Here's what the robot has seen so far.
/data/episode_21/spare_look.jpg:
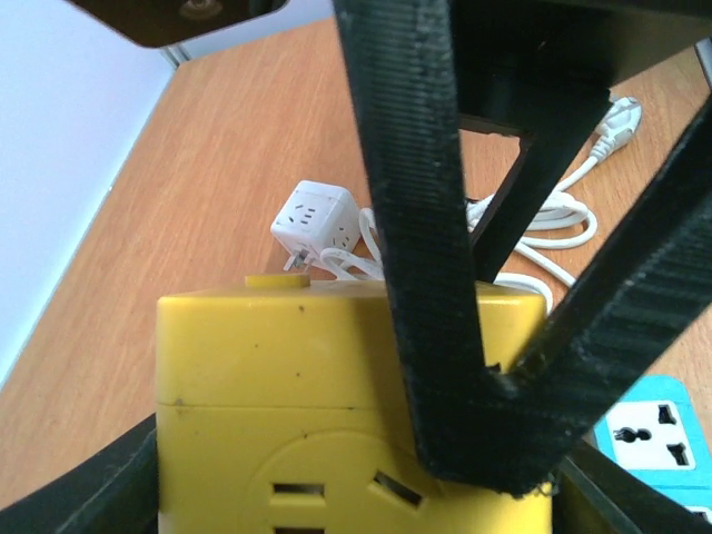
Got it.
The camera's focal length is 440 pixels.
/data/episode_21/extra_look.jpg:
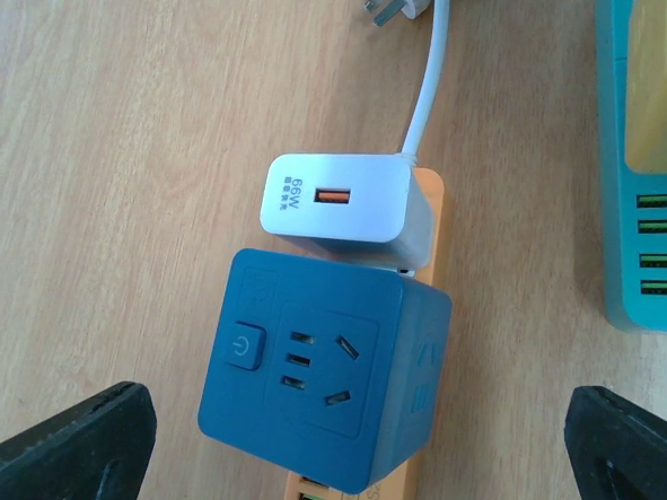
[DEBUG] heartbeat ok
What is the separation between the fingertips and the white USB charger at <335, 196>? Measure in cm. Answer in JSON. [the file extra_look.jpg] {"estimate_cm": 7.1}
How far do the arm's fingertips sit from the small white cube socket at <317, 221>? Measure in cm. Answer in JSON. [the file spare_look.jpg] {"estimate_cm": 27.0}
